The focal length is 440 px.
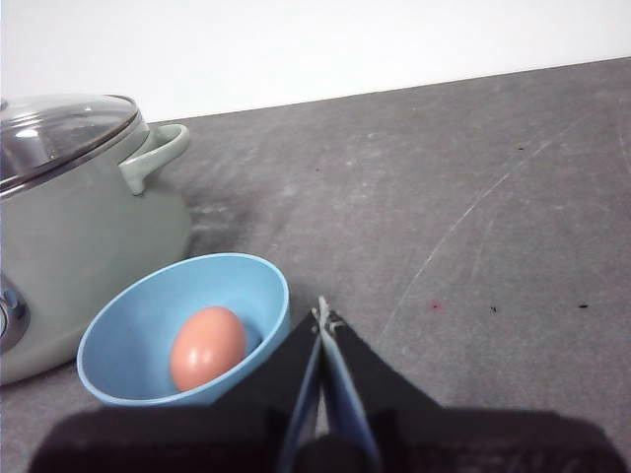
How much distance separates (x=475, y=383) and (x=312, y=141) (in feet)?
1.406

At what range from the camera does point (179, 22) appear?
73.5cm

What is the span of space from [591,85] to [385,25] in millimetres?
303

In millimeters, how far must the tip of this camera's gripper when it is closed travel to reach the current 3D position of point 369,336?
163

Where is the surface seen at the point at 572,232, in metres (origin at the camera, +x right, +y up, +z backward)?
(0.187, 0.002, -0.336)

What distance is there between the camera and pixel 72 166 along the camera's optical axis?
274mm

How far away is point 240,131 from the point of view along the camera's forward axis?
70.0cm

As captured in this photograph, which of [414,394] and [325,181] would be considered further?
[325,181]

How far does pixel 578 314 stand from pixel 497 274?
0.188 feet

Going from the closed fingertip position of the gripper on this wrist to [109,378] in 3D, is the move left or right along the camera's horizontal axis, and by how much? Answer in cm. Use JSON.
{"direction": "left", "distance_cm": 12.0}

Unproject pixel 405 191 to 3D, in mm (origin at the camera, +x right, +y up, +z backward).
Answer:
(81, 43, -438)

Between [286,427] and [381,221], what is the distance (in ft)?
1.110

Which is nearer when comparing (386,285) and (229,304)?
(229,304)

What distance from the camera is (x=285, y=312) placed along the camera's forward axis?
237 millimetres

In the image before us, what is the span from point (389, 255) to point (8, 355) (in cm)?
26.7

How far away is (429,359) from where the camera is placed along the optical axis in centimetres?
26.5

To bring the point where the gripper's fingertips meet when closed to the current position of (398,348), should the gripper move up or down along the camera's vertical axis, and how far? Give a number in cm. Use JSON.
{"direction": "down", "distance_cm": 4.5}

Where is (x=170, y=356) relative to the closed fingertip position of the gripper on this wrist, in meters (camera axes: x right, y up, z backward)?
(-0.092, -0.047, -0.133)

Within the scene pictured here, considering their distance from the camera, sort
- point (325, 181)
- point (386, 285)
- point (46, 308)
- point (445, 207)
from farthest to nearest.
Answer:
point (325, 181) → point (445, 207) → point (386, 285) → point (46, 308)

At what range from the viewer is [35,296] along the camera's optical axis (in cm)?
27.0

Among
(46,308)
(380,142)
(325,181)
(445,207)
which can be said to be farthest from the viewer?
(380,142)

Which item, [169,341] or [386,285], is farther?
[386,285]

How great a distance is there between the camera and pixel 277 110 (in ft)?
2.484

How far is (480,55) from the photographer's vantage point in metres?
0.684

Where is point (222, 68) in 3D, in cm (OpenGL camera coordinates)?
(-17.5, 28.8, -77.0)

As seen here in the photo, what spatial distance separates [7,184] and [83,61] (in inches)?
26.45

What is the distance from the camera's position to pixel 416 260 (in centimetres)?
34.4
